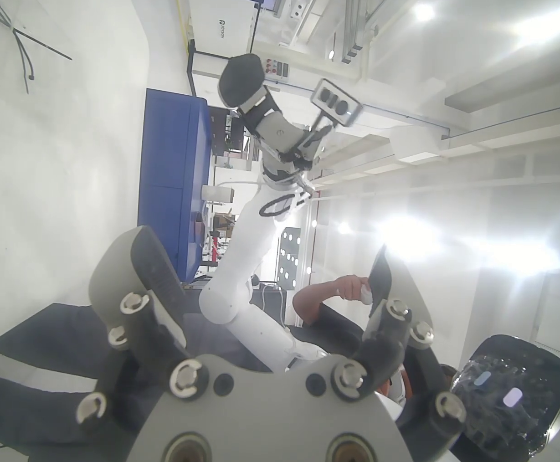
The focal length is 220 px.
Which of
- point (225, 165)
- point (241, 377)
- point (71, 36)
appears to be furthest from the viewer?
point (225, 165)

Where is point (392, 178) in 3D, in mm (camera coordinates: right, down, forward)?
(2920, -1358, 5705)

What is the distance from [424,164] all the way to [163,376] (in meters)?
6.18

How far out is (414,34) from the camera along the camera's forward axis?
3.76 m

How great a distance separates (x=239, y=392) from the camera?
0.188ft

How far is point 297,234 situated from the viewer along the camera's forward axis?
317.96 inches

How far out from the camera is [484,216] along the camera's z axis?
4.00 m

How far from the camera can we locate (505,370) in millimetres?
350

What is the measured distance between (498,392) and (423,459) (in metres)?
0.48

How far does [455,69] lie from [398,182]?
2.47 metres

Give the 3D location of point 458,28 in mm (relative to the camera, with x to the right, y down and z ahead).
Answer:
(2876, -3269, 3197)

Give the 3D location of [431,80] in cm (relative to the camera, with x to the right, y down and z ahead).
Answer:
(299.0, -296.4, 416.7)

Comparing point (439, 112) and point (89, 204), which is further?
point (439, 112)

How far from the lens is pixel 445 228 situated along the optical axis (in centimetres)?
451.6

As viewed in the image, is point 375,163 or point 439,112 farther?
point 375,163

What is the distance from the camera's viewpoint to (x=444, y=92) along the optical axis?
4.20m

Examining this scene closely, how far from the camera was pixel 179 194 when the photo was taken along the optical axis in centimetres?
71.4

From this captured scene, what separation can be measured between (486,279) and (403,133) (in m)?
3.30

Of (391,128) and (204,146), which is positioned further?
(391,128)

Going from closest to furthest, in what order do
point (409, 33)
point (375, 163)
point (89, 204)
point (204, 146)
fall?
point (89, 204) < point (204, 146) < point (409, 33) < point (375, 163)

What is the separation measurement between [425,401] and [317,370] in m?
0.04

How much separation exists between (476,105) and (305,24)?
3.97 meters

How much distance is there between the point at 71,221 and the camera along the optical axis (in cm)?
33.0
